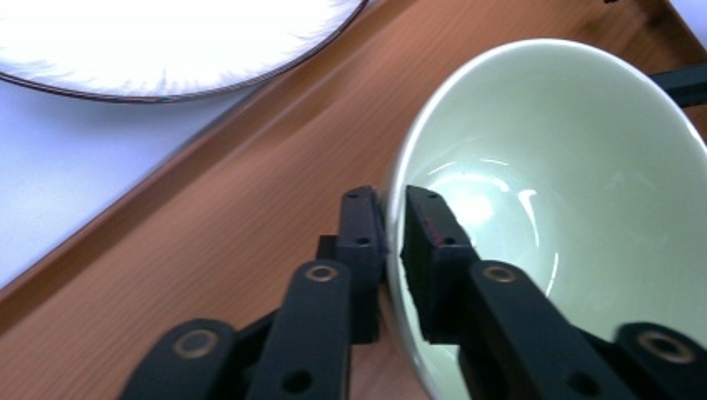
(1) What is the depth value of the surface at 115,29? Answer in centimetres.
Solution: 12.8 centimetres
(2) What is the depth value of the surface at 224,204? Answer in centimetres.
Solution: 13.5 centimetres
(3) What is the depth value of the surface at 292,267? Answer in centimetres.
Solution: 13.9 centimetres
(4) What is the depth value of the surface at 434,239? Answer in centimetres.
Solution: 7.4 centimetres
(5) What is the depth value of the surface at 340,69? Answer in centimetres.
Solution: 15.6 centimetres
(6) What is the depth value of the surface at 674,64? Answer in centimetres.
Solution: 21.6 centimetres
